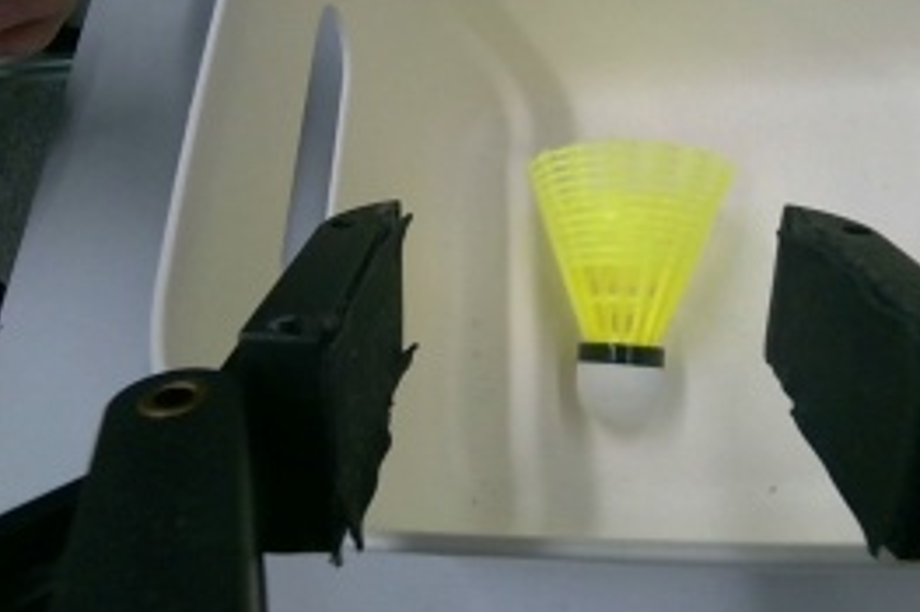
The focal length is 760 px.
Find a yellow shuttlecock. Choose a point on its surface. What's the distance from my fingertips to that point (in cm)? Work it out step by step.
Where the fingertips would meet: at (573, 247), depth: about 11.2 cm
Yellow shuttlecock: at (631, 194), depth: about 23.1 cm
Forward = object depth - fingertip depth = 23.1 - 11.2 = 11.9 cm
Right of the fingertips: about 2.7 cm
Down from the fingertips: about -0.9 cm
Total distance = sqrt(forward^2 + right^2 + down^2) = sqrt(11.9^2 + 2.7^2 + (-0.9)^2) = 12.2 cm
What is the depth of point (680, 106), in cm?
28.8
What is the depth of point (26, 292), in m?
0.287
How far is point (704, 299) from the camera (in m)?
0.257
